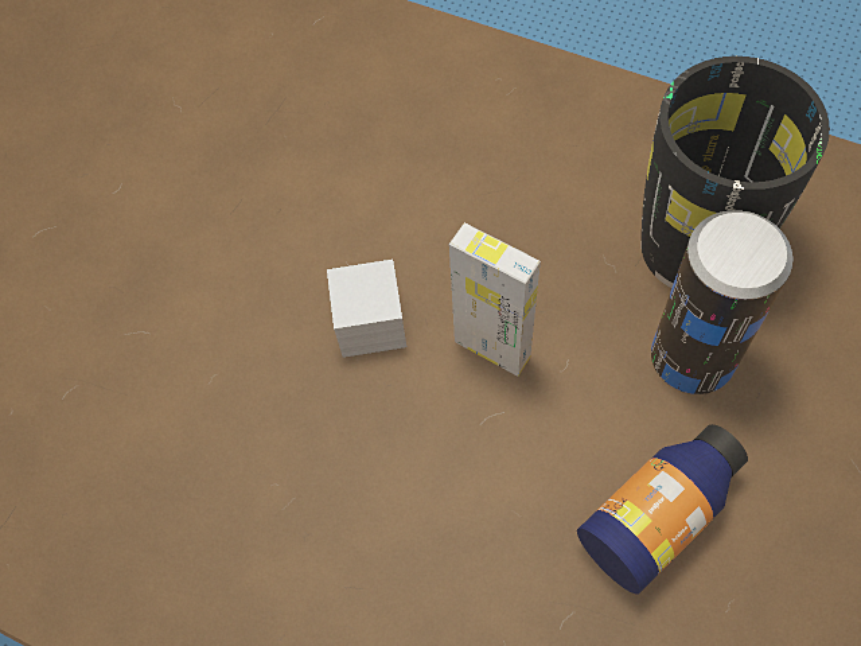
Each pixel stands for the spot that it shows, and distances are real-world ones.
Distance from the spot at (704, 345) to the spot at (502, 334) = 0.12 m
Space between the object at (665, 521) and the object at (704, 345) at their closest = 0.03 m
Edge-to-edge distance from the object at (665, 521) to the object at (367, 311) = 0.16 m
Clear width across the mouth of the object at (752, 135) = 0.08 m
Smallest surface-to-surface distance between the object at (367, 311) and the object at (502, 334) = 0.03 m
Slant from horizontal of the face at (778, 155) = 87°
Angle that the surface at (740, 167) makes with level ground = 85°
